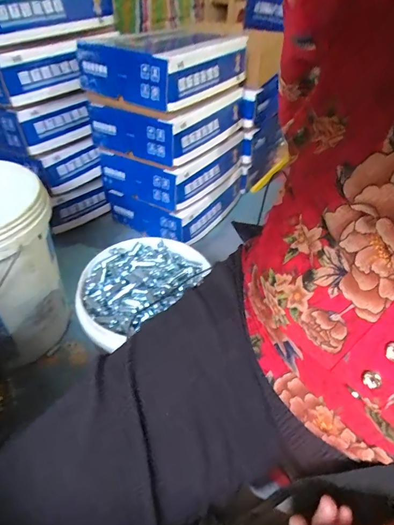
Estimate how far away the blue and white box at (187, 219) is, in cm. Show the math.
Edges: (111, 213), (239, 197)
Physical size ≈ 45.3 cm
Apparent size = √((239 − 111)² + (213 − 197)²) = 129 px
Focal length ≈ 350 px
Depth = focal length × physical size / apparent size = 350 × 45.3 / 129 = 122.9 cm
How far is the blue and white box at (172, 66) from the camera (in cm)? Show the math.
Edges: (79, 71), (245, 71)
Physical size ≈ 45.9 cm
Apparent size = 245 − 79 = 166 px
Depth = focal length × physical size / apparent size = 350 × 45.9 / 166 = 96.8 cm
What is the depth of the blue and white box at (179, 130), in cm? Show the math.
Edges: (92, 134), (240, 121)
Physical size ≈ 45.1 cm
Apparent size = √((240 − 92)² + (134 − 121)²) = 149 px
Depth = focal length × physical size / apparent size = 350 × 45.1 / 149 = 105.9 cm
